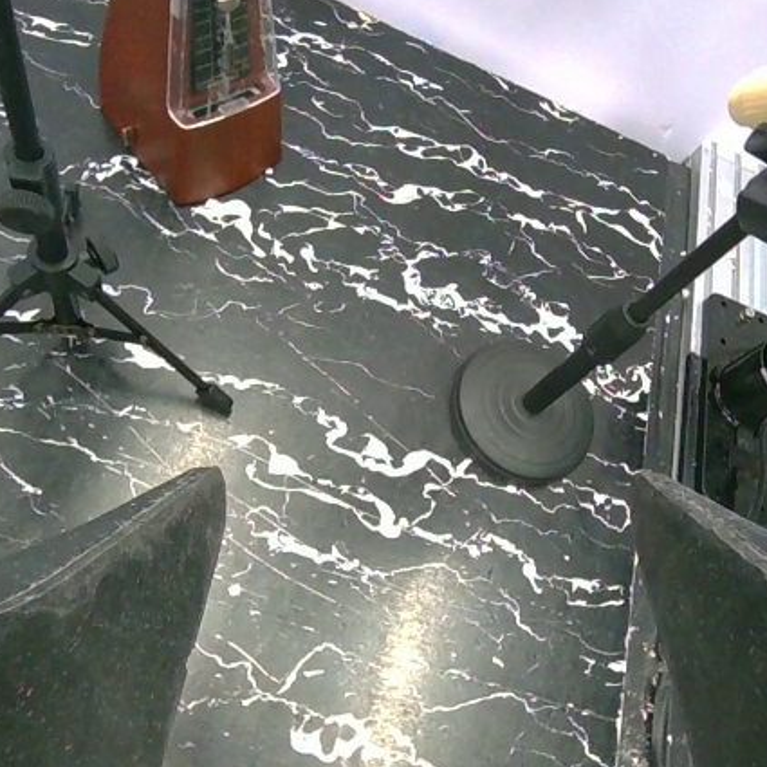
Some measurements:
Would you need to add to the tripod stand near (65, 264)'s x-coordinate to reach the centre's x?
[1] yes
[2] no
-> 1
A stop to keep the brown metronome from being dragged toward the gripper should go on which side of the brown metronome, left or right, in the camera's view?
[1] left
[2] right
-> 2
